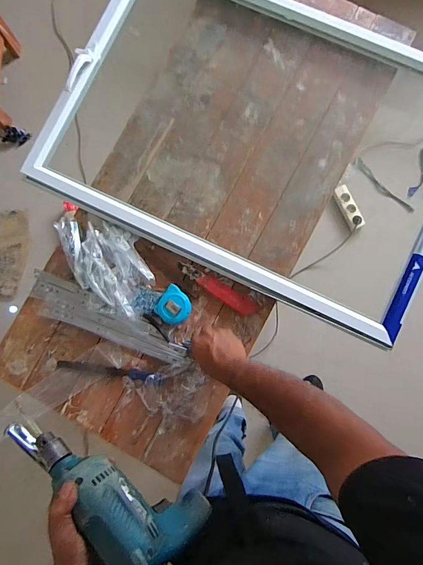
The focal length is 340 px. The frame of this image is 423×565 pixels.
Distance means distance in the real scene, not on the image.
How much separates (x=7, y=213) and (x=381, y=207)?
5.001ft

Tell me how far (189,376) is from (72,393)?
0.248 meters

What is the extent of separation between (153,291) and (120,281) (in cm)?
6.9

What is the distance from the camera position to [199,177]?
73.2cm

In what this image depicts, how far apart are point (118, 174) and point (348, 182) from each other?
101.3cm

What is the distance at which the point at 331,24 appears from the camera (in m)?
0.726

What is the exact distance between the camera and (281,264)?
0.703 metres

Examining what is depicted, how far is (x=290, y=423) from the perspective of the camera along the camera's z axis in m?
0.428

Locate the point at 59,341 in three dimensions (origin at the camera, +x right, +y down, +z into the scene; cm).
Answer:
(-32.1, 12.4, 70.5)

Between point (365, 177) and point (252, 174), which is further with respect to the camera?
point (365, 177)

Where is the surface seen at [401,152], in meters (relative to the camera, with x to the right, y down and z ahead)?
(0.797, -0.547, 1.439)

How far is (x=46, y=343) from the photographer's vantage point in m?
0.701

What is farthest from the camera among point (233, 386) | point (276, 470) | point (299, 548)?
point (276, 470)

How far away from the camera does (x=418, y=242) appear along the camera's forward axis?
68.1 centimetres

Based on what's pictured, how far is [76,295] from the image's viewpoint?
70.2 centimetres

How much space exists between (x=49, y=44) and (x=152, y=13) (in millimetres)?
692

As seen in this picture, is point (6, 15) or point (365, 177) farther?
point (6, 15)

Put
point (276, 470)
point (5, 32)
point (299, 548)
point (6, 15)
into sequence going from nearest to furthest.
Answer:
1. point (299, 548)
2. point (276, 470)
3. point (5, 32)
4. point (6, 15)

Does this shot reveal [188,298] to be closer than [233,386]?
No

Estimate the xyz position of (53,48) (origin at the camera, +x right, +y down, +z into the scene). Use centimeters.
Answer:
(-79.4, -117.4, 170.0)

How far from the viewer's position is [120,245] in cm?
68.5

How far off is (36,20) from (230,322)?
5.899 feet

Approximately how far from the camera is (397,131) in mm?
1432
